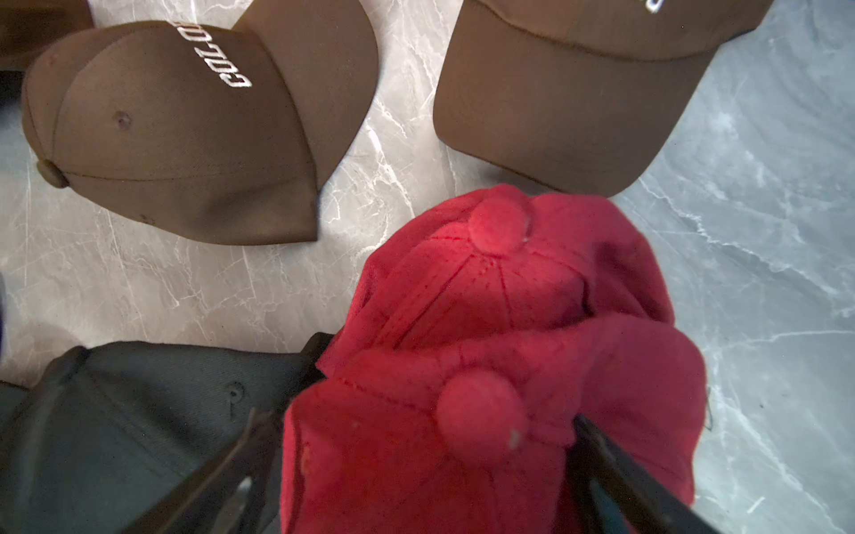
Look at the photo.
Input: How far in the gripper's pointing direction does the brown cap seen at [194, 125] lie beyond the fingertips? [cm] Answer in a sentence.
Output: For the fingertips to be even with the brown cap seen at [194, 125], the arm must advance 12.4 cm.
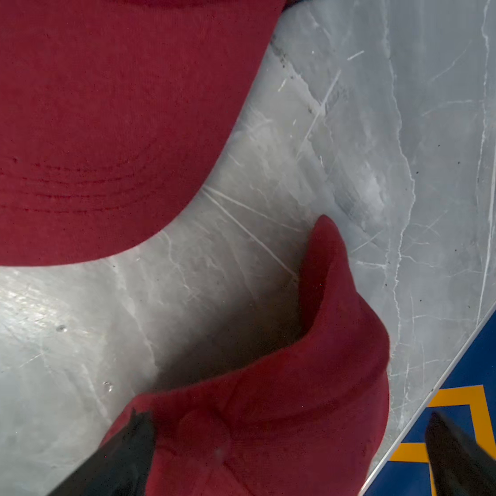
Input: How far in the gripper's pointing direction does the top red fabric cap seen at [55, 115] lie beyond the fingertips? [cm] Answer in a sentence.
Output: For the fingertips to be even with the top red fabric cap seen at [55, 115], the arm must advance 3.3 cm.
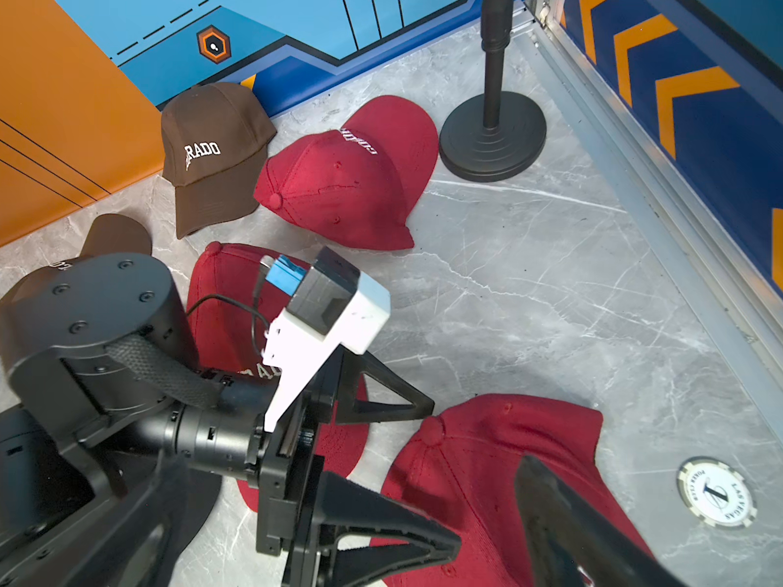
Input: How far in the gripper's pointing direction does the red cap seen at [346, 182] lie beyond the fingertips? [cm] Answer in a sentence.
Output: For the fingertips to be even with the red cap seen at [346, 182], the arm must advance 26.9 cm.
